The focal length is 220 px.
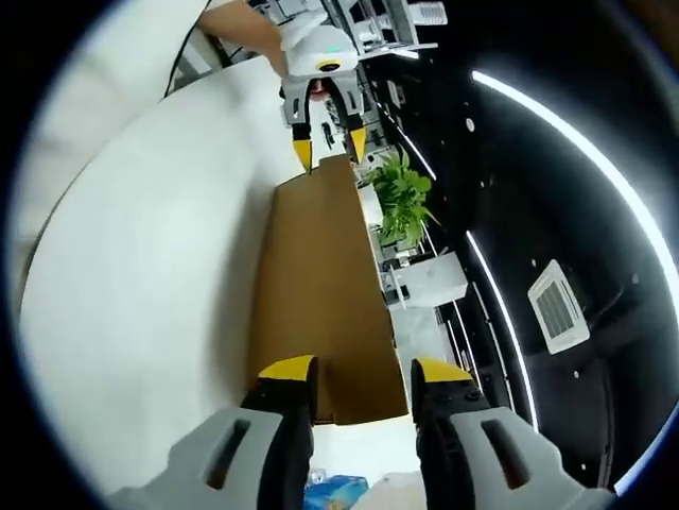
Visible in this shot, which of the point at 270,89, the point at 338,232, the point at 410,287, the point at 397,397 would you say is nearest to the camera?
the point at 397,397

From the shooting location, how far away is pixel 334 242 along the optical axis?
0.18m

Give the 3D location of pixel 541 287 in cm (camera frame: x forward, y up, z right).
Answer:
(199.6, -34.1, 220.3)

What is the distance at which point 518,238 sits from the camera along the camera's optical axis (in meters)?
2.55

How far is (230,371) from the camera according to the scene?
127 mm

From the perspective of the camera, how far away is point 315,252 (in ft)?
0.61

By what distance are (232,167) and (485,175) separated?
11.857 feet

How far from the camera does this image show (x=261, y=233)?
0.23m

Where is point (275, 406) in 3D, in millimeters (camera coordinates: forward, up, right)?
(65, -54, -30)

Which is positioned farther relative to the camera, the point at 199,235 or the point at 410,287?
the point at 410,287

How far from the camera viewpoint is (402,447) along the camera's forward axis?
49.4cm

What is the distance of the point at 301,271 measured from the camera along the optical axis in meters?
0.18

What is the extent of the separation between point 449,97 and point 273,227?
3.97 metres

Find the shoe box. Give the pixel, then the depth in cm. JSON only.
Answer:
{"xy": [318, 287], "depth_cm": 16.2}

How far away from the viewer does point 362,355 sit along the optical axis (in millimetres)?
122

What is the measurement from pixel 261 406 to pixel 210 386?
7.8 centimetres

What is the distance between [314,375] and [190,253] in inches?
4.67

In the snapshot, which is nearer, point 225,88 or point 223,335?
point 223,335

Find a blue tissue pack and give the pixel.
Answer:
(332, 496)

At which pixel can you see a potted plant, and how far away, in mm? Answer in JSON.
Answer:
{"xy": [403, 203], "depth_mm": 775}
